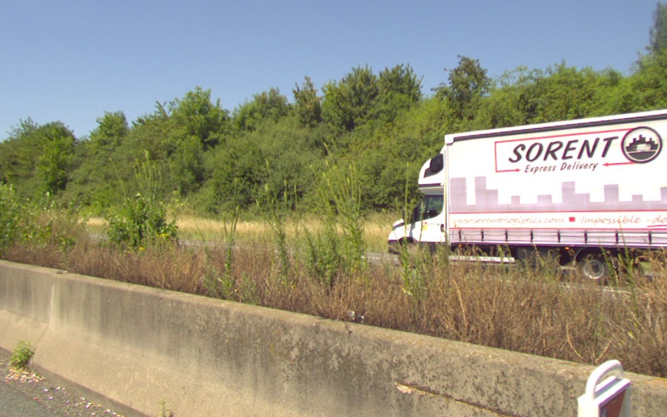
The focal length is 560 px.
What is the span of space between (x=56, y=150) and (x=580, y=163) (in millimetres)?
55604

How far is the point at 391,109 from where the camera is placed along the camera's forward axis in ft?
110

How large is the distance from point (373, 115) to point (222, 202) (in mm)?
12108

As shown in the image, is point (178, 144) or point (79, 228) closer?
point (79, 228)

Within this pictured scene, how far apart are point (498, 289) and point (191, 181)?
3310 cm

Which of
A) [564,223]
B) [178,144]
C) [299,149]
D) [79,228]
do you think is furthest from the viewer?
[178,144]

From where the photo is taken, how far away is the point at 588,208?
42.6 feet

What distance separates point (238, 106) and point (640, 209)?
46878 mm

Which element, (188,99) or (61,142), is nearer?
(188,99)

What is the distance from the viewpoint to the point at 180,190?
4356 centimetres

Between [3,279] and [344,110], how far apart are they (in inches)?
1237

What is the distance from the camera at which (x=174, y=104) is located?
165 ft

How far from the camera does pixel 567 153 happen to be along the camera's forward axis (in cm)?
1328

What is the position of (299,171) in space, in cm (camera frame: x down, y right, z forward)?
(-216, -207, 3407)

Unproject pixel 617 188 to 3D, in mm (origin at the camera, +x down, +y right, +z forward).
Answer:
(-430, 6291, 12600)

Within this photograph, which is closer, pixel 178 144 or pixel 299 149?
pixel 299 149

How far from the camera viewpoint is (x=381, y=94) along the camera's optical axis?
3550cm

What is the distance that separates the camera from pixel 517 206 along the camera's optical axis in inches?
551

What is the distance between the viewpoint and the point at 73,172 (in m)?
59.7

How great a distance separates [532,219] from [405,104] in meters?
22.1

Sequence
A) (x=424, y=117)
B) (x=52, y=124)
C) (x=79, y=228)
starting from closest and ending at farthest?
1. (x=79, y=228)
2. (x=424, y=117)
3. (x=52, y=124)

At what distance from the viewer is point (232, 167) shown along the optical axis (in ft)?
121

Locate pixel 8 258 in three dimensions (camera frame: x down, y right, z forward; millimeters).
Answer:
(514, -3449, 5930)
